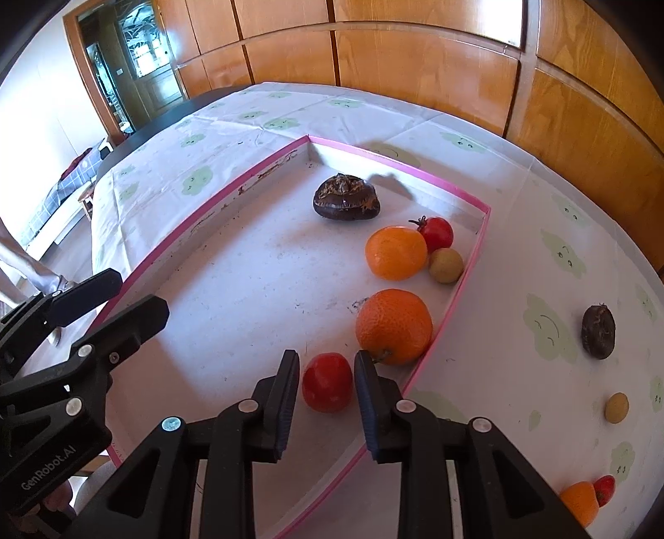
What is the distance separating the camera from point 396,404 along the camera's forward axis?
0.07 metres

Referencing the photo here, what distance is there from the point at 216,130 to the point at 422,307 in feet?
1.47

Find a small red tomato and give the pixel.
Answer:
(436, 232)

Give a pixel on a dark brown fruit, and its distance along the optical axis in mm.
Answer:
(346, 197), 179 mm

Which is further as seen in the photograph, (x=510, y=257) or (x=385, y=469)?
(x=510, y=257)

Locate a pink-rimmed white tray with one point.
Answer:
[457,285]

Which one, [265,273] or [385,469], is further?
[265,273]

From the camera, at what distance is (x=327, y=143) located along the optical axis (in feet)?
0.75

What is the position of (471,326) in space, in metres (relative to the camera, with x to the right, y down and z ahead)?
(0.092, 0.036, 0.147)

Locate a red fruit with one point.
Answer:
(605, 489)

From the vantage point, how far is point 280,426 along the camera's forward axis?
0.230 ft

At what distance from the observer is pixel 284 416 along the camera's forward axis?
7.6 cm

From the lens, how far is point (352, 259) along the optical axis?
17.7 cm

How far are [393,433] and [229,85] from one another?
1.09m

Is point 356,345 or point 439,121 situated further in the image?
point 439,121

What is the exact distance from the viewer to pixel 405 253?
0.15m

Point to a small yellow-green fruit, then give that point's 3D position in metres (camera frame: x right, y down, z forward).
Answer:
(445,265), at (0.071, -0.004, 0.149)

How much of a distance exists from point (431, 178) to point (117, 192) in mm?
478

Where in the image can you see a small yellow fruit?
[616, 408]

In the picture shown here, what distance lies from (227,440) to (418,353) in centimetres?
9.1

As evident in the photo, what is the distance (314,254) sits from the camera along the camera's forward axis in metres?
0.18

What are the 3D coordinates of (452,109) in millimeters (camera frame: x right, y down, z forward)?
(210, -285, 349)

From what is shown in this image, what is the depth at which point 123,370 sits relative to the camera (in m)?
0.14
